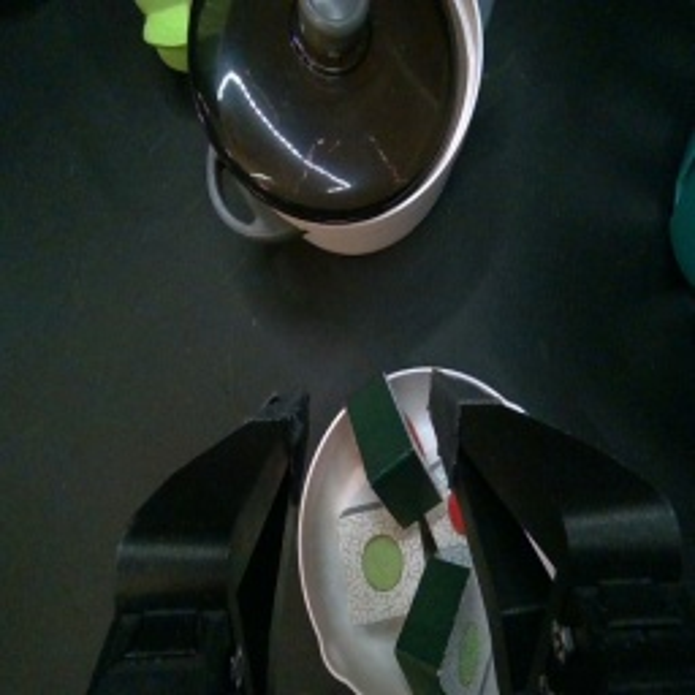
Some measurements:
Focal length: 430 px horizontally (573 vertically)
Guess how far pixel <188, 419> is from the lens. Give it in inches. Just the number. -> 9.3
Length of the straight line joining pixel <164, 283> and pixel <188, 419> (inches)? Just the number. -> 2.4
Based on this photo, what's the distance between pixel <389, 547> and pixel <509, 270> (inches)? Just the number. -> 4.8
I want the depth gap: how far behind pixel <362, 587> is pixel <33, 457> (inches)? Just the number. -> 1.9
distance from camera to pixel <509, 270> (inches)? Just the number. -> 8.8
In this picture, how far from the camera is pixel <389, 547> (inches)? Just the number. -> 7.6
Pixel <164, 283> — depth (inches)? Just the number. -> 9.8
